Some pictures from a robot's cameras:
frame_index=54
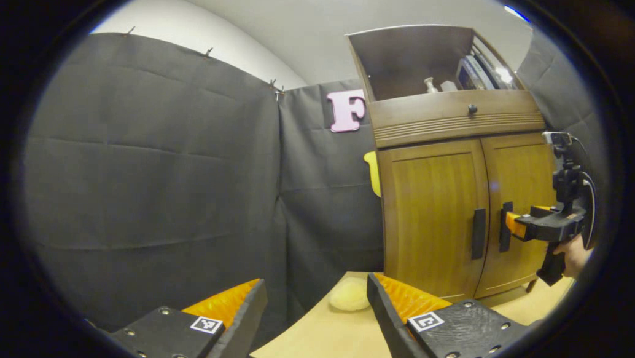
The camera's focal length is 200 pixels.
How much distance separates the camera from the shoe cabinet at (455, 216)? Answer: 0.378 metres
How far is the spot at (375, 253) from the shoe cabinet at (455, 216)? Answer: 0.772 metres
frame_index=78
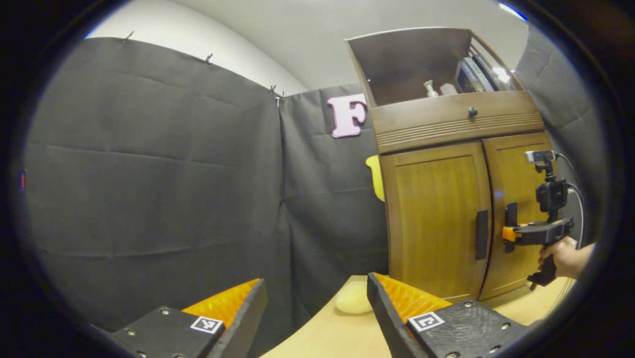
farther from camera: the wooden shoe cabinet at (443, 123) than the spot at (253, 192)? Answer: no
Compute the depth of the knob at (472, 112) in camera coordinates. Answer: 0.368 metres
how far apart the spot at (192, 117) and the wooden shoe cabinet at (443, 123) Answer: 1.090 metres
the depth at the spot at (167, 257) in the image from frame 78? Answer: 0.605 metres
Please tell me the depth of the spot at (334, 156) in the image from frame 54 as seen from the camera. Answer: 1.191 metres
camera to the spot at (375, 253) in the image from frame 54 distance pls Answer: 1.043 metres
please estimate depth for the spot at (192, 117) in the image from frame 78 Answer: 0.845 metres
